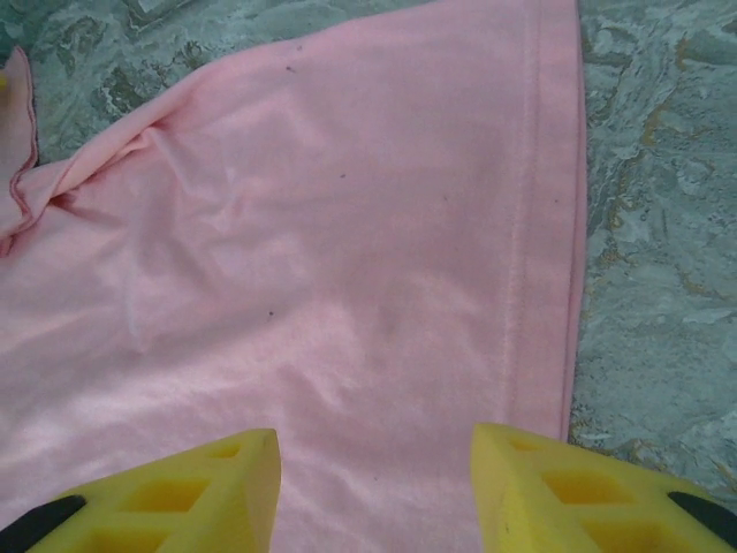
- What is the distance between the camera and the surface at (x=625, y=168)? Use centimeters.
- 17.6 centimeters
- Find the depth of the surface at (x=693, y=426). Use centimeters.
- 15.3 centimeters
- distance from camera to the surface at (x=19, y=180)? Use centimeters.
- 33.4 centimeters
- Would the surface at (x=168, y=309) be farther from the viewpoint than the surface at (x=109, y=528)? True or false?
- true
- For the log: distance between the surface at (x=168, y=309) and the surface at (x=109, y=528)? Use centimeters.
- 21.0 centimeters
